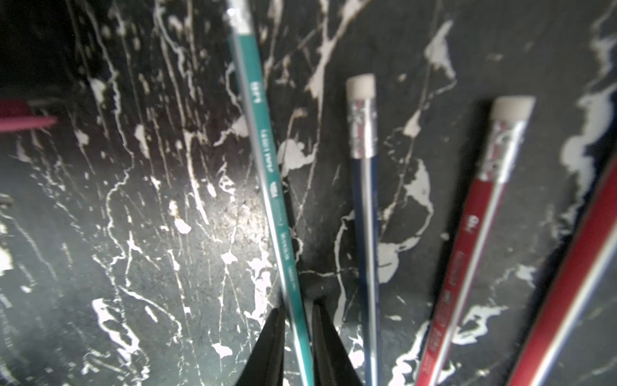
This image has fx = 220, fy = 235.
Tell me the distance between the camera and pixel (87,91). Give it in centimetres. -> 7.6 centimeters.
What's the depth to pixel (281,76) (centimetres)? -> 6.2 centimeters.
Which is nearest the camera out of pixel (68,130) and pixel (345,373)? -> Pixel (345,373).
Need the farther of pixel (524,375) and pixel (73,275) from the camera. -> Pixel (73,275).
